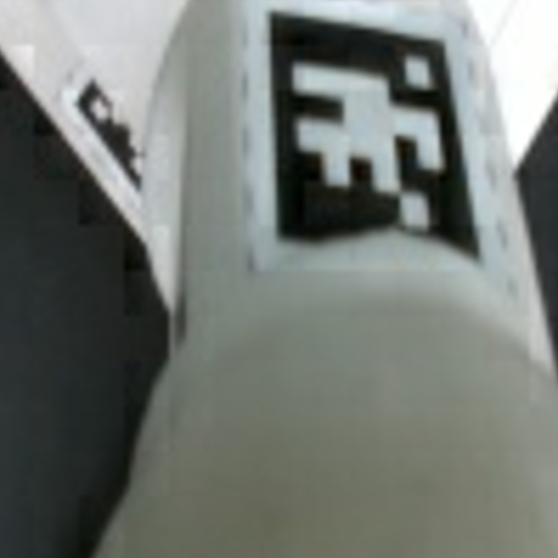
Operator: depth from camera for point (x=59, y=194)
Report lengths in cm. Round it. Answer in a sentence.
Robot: Point (x=59, y=194) sits about 20 centimetres away.
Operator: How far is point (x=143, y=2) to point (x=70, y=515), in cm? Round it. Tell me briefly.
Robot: Around 8 centimetres.
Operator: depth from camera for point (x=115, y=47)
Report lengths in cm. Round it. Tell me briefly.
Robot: Close to 17 centimetres.
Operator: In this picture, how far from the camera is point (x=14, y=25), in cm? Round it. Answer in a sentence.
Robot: I'd say 18 centimetres.
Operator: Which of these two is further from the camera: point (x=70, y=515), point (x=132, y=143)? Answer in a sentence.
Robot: Point (x=70, y=515) is the more distant one.
